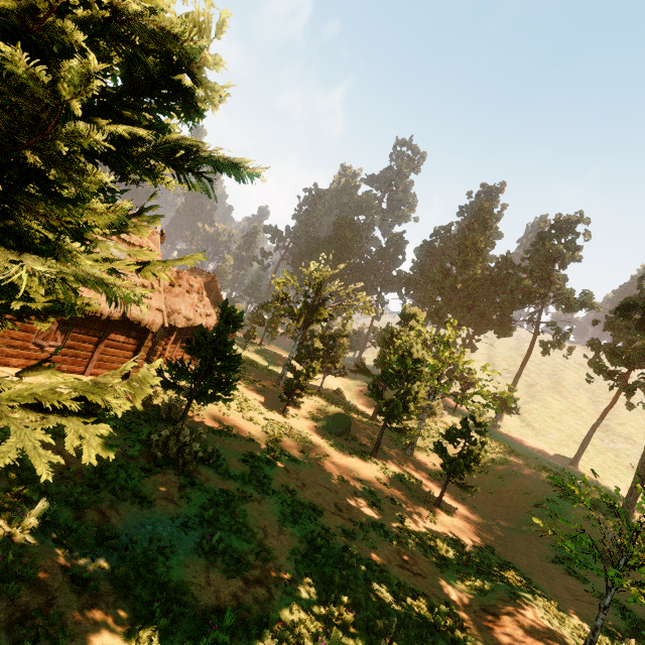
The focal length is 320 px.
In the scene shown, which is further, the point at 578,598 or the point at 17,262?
the point at 578,598

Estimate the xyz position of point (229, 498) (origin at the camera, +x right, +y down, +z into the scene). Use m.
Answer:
(-3.17, 5.97, 10.95)

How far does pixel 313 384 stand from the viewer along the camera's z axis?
4156 cm

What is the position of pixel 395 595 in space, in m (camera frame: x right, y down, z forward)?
(2.25, 8.39, 9.92)

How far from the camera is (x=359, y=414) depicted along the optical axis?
35.7m

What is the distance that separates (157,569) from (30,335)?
11074 millimetres

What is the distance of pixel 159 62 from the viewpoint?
8.62 feet

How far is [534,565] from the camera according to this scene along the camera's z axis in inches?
634

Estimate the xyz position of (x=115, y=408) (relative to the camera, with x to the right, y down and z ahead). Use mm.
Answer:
(-3055, 1271, 4758)

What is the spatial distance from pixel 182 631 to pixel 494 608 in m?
10.3

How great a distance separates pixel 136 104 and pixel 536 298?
51.6 metres

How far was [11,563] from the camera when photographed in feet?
17.5

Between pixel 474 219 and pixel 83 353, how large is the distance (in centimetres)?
5496

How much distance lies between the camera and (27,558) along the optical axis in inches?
220

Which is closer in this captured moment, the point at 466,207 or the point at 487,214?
the point at 487,214

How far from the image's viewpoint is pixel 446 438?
1989cm

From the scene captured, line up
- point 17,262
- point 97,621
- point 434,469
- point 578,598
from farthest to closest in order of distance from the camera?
point 434,469 > point 578,598 > point 97,621 > point 17,262

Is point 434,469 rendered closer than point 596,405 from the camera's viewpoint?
Yes

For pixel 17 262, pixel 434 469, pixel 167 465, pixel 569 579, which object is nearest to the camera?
pixel 17 262

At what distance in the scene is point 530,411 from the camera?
5188cm

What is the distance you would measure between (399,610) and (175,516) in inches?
274

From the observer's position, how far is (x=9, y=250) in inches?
83.4

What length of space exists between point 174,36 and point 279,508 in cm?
1295
